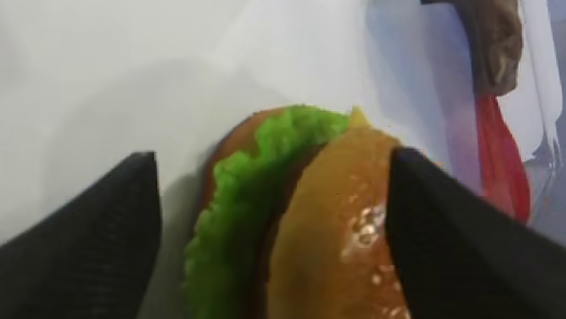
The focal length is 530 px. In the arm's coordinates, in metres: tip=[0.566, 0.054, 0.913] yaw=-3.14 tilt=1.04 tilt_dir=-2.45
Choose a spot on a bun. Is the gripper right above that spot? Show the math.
Bun: at (338, 314)
Spot straight below the gripper: (117, 205)
Offset right in the picture ≈ 0.020 m
Offset up in the picture ≈ -0.025 m
Picture right, in the arm's axes = (cos(yaw), sin(yaw)) = (cos(-3.14), sin(-3.14)) = (-1.000, -0.002)
Picture up, in the arm's axes = (-sin(yaw), cos(yaw)) = (0.002, -1.000)
Move = offset right · picture right + offset up · picture up = 0.020 · (-1.000, -0.002) + (-0.025) · (0.002, -1.000) = (-0.020, 0.025) m
Target = tip + move = (0.566, 0.054) + (-0.020, 0.025) = (0.546, 0.079) m
Distance to move = √((-0.020)² + 0.025²) = 0.032 m
Lined up (within 0.02 m)? 0.032 ≥ 0.02, so no
